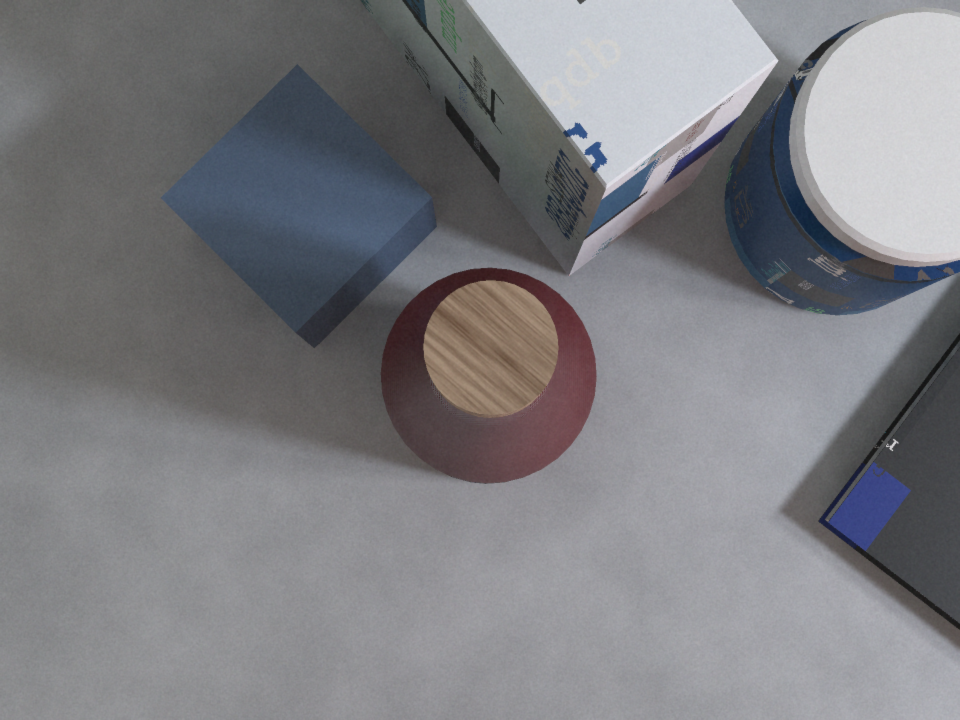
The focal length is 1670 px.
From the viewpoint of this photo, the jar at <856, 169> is 0.480 m away.
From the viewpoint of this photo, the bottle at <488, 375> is 0.372 m away.
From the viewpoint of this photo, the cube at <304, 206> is 0.545 m away.
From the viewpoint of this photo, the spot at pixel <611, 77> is 0.429 m away.
